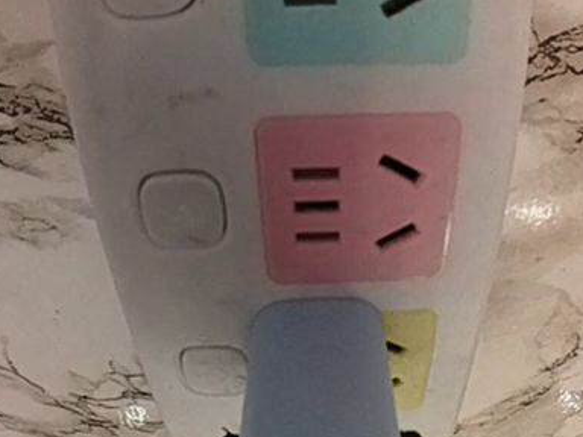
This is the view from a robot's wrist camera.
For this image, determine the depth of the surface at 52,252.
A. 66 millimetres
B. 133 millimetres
B
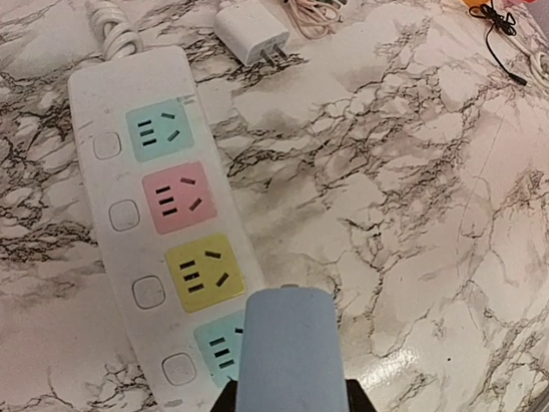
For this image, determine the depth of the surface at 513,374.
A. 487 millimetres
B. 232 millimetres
B
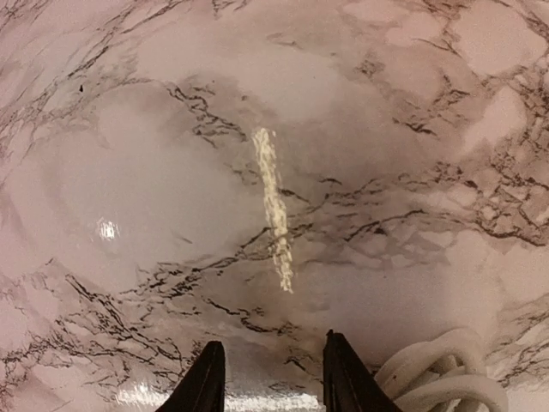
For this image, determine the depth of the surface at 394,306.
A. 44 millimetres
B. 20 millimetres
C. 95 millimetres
C
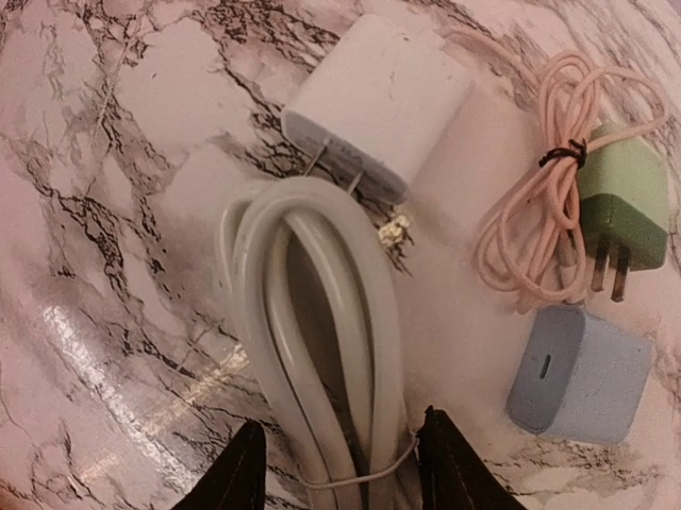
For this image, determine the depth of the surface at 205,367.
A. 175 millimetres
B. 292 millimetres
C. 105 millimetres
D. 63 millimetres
C
